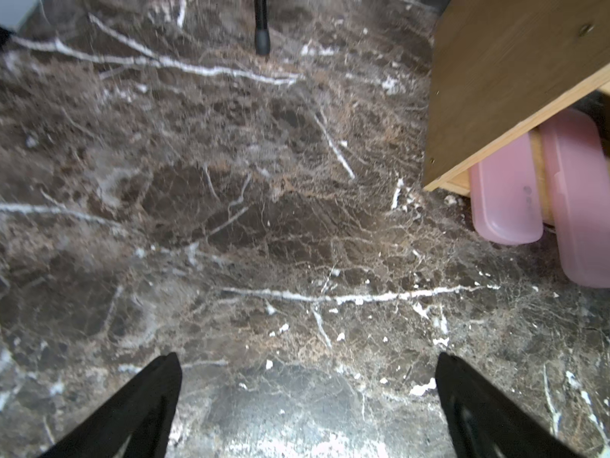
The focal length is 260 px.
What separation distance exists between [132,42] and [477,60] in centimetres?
36.7

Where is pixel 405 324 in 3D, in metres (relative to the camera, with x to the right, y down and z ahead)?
(0.101, 0.089, 0.256)

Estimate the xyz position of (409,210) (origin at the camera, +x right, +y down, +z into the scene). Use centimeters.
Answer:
(11.9, -2.0, 28.9)

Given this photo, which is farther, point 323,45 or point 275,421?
point 323,45

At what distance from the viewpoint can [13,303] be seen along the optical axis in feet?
0.684

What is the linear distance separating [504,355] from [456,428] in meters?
0.249

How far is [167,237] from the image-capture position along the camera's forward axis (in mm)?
239

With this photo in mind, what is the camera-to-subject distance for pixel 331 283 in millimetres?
254

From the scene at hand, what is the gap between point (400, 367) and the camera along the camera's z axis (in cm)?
24.5

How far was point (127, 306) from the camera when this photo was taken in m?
0.221

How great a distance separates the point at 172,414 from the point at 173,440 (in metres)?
0.153

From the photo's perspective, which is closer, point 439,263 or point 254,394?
point 254,394

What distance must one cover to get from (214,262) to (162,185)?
0.284ft

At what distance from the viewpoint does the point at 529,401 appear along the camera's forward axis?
259mm

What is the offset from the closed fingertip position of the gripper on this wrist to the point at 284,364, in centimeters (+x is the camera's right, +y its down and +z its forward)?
(-2.1, 6.3, 13.3)

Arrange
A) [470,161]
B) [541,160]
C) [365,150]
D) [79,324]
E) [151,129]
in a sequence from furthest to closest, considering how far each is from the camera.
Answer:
1. [541,160]
2. [365,150]
3. [151,129]
4. [470,161]
5. [79,324]

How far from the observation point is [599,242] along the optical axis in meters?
0.280

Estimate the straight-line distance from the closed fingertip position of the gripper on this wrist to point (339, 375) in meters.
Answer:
0.160

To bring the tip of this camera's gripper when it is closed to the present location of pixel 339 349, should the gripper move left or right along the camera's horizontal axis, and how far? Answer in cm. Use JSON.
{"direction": "right", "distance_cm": 3.0}

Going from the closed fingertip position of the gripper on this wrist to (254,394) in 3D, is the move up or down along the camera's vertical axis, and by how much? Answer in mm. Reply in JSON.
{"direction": "down", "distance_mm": 82}

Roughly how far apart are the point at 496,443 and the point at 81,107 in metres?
0.366

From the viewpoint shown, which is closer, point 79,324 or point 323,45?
point 79,324

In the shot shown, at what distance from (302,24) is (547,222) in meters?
0.387

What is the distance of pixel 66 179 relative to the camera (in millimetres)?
236

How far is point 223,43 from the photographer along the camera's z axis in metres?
0.301

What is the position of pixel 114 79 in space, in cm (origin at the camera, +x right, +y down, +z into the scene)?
(-19.6, -14.5, 26.7)

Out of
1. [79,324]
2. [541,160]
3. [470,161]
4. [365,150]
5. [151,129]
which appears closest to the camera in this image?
[79,324]
